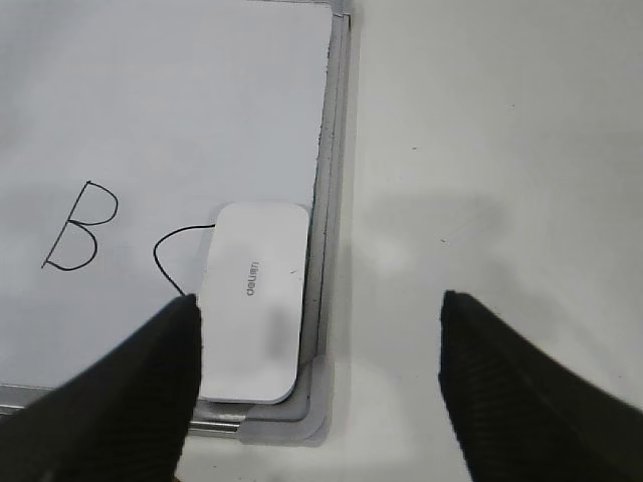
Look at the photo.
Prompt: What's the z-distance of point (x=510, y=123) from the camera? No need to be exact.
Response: About 438 millimetres

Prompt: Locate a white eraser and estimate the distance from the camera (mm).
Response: (x=255, y=299), 289 millimetres

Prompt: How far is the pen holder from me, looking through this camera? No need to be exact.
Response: No pen holder visible

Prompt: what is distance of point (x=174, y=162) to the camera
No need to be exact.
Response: About 393 millimetres

